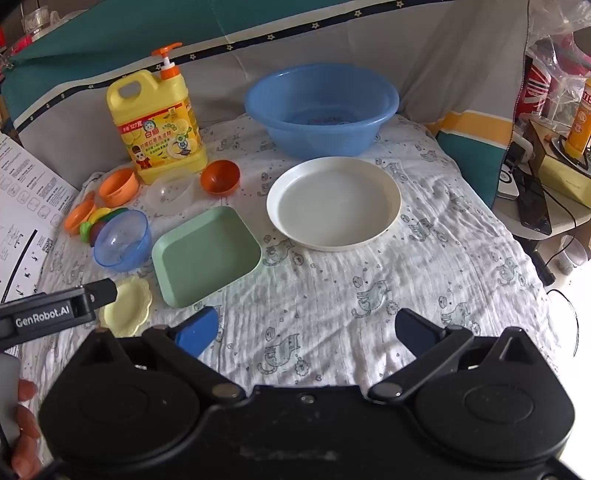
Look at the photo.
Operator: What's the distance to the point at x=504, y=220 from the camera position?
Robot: Roughly 419 mm
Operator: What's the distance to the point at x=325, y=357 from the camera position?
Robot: Roughly 254 mm
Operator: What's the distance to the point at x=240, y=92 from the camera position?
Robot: Roughly 520 mm
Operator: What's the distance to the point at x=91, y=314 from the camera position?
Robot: Roughly 127 mm
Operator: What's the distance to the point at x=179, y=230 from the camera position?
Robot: Roughly 376 mm
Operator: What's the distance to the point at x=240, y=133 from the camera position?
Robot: Roughly 520 mm
